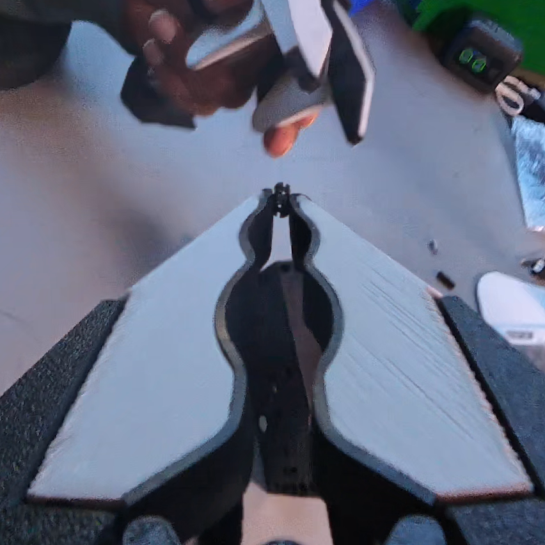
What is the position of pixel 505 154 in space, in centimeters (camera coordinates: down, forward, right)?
(-12.8, 54.3, 25.2)

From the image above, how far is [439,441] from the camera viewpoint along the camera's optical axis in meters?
0.07

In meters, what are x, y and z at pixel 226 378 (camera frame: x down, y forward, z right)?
(0.016, 0.081, -0.007)

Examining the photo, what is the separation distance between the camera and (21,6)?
29.7 centimetres

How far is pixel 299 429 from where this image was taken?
23.1cm

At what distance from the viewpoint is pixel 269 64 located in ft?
0.78

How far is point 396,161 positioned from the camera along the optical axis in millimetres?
452

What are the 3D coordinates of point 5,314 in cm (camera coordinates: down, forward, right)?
(1.9, 25.2, -12.7)

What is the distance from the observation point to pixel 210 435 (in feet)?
0.23

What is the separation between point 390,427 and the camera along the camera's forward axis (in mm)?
73

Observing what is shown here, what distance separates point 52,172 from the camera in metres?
0.30

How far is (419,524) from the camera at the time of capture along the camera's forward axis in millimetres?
61
